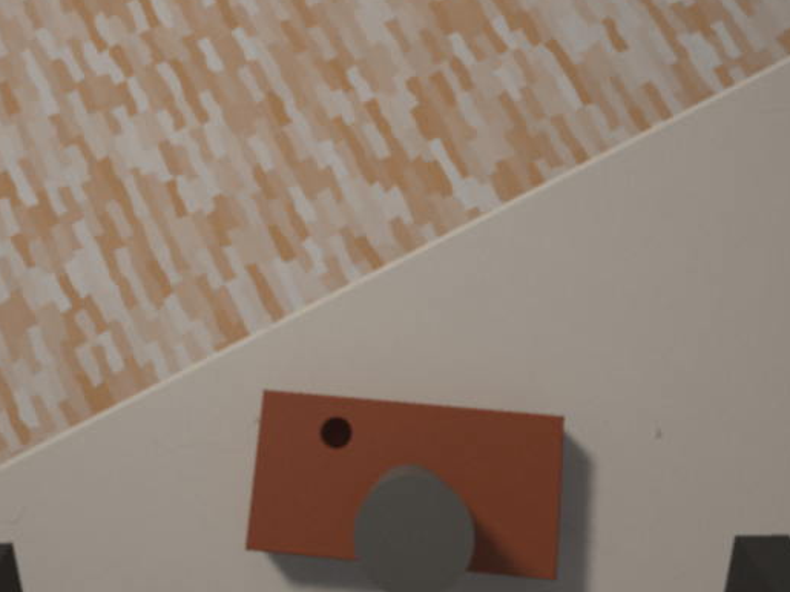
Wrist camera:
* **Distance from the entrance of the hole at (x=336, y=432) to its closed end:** 0.9 cm
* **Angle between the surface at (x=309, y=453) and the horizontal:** 0 degrees
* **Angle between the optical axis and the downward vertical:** 11 degrees
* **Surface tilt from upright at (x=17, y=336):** 90 degrees
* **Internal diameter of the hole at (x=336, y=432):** 0.9 cm
